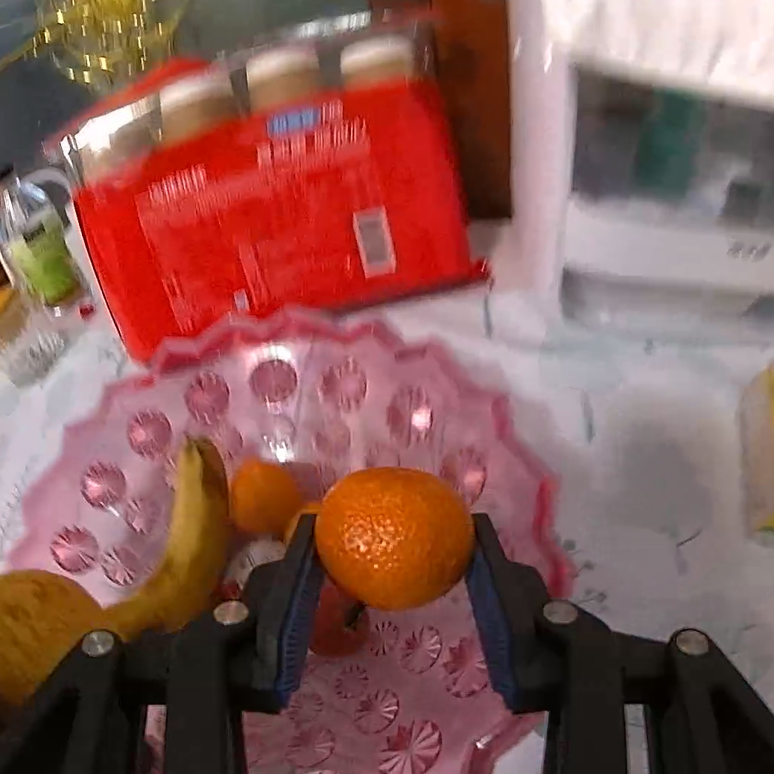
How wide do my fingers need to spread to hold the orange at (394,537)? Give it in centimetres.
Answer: 3.7 cm.
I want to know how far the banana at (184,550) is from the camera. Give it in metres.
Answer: 0.203 m.
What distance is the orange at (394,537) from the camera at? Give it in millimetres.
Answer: 94 mm.
